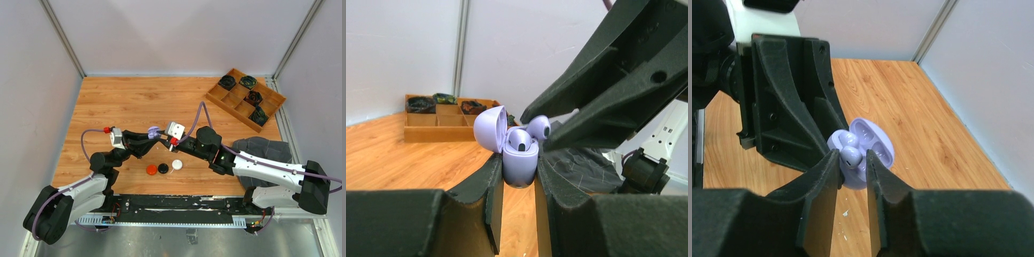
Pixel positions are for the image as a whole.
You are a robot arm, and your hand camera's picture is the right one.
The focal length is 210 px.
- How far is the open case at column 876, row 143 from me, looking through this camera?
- It's 16.1 centimetres away.
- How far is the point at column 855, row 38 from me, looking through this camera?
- It's 69.9 centimetres away.
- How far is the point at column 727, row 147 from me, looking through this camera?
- It's 40.3 centimetres away.
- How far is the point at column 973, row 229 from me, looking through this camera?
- It's 3.0 centimetres away.
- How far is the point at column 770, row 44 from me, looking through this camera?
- It's 14.7 centimetres away.
